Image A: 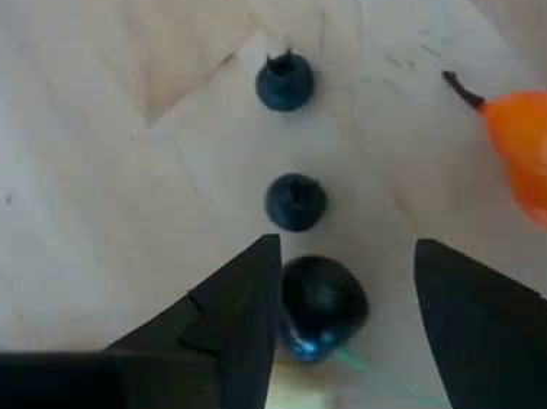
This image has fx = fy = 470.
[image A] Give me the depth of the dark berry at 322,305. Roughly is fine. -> 0.11 meters
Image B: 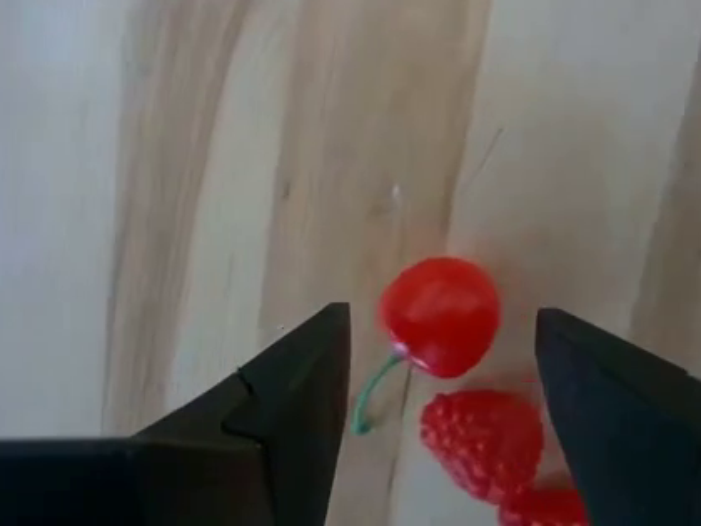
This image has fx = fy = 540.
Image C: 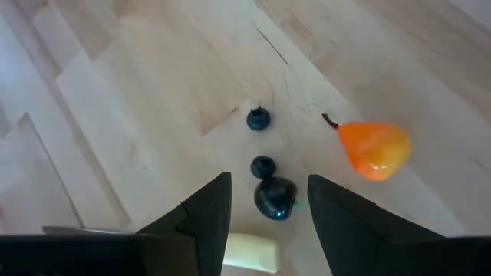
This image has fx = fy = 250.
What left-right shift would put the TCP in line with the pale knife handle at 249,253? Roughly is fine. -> 0.01 meters to the left
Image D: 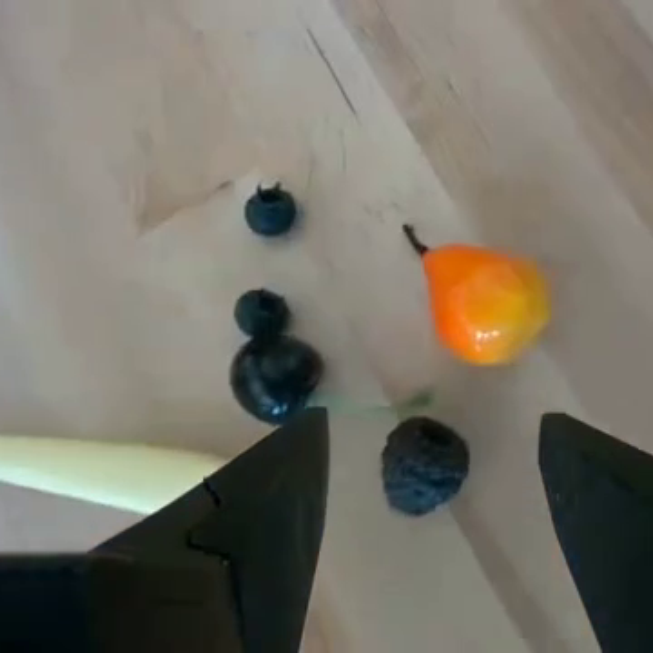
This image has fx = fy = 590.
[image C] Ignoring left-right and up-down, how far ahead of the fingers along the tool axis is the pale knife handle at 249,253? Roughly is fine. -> 0.02 meters
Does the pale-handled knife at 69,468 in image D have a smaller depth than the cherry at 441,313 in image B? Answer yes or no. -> no
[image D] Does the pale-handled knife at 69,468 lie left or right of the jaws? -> left
